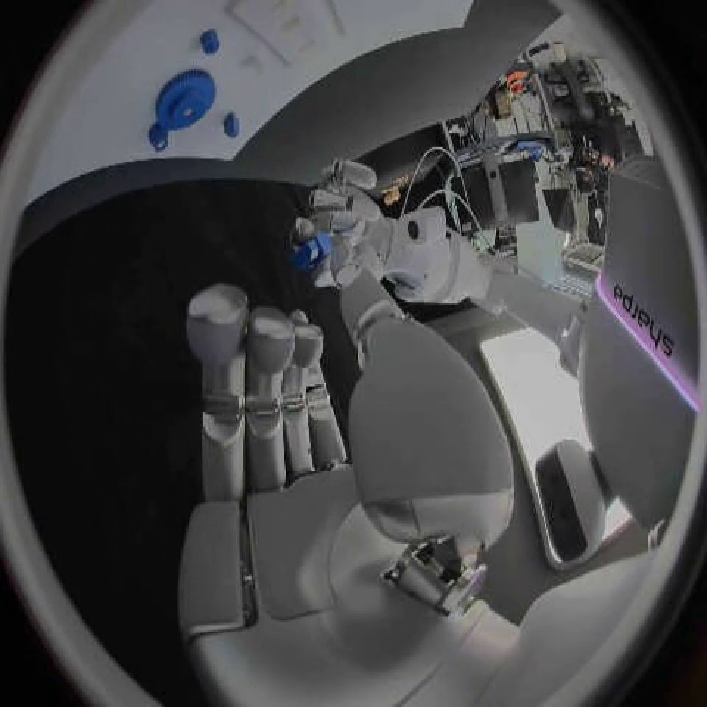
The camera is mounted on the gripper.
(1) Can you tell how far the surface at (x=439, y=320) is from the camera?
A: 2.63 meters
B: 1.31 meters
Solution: A
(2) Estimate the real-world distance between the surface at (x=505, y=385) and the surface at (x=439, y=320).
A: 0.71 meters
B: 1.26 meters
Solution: B
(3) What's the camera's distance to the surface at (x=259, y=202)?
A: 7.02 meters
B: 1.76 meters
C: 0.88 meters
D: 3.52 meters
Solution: C
